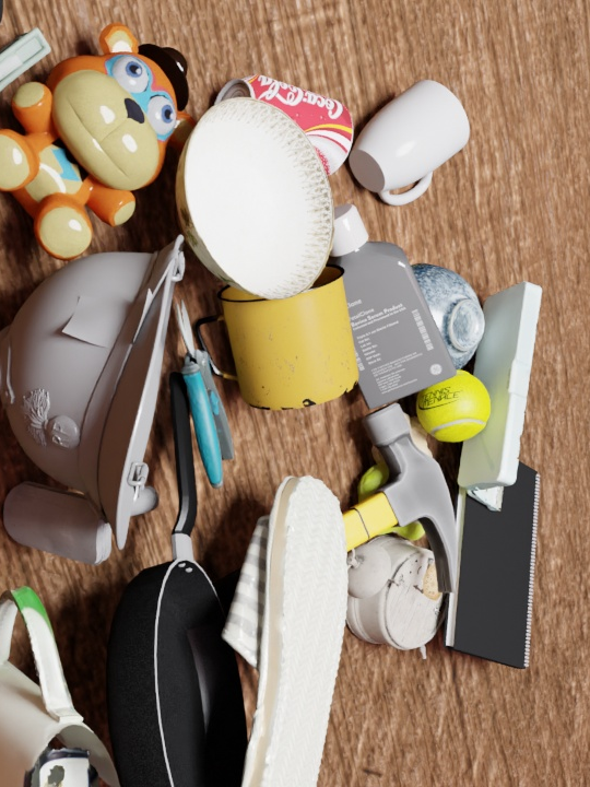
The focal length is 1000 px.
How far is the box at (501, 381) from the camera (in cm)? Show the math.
Endpoints: (524, 282), (490, 510)
Real size ≈ 22.1 cm
Size in pixels = √((524 - 490)² + (510 - 282)²) = 231 px
Depth = focal length × real size / size in pixels = 1000 × 22.1 / 231 = 95.7 cm
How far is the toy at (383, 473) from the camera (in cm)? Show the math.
Endpoints: (412, 419), (404, 538)
Real size ≈ 11.2 cm
Size in pixels = √((412 - 404)² + (538 - 419)²) = 119 px
Depth = focal length × real size / size in pixels = 1000 × 11.2 / 119 = 94.1 cm
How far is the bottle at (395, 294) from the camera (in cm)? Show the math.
Endpoints: (342, 205), (413, 394)
Real size ≈ 17.3 cm
Size in pixels = √((413 - 342)² + (394 - 205)²) = 202 px
Depth = focal length × real size / size in pixels = 1000 × 17.3 / 202 = 85.6 cm
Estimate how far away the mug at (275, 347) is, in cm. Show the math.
Endpoints: (199, 347), (349, 318)
Real size ≈ 12.3 cm
Size in pixels = √((349 - 199)² + (347 - 318)²) = 153 px
Depth = focal length × real size / size in pixels = 1000 × 12.3 / 153 = 80.4 cm
